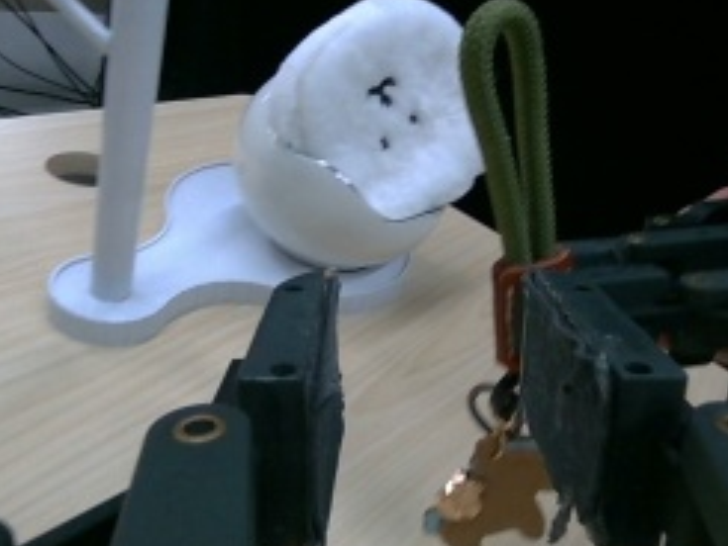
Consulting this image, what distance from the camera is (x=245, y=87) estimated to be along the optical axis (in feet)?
4.928

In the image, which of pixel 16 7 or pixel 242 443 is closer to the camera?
pixel 242 443

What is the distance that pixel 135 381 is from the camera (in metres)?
0.301

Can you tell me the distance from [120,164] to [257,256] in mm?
121

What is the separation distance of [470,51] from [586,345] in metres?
0.095

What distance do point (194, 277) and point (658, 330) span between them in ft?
0.828

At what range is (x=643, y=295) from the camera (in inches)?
6.60

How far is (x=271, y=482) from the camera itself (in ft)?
0.250

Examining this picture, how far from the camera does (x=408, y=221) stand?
0.367 meters

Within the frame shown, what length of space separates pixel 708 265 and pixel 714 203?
2.8 centimetres

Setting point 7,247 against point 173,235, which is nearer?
point 7,247

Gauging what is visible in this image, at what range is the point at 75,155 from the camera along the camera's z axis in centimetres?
45.1

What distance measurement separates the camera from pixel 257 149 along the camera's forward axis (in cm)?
35.4

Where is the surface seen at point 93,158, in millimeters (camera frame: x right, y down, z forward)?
(-189, -80, 456)

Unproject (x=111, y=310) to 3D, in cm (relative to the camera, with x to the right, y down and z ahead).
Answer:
(-12.2, 1.8, 31.5)

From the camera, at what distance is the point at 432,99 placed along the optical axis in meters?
0.387

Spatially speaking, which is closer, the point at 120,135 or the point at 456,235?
the point at 120,135

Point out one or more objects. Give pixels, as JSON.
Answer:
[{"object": "bronze charm", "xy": [491, 500]}]
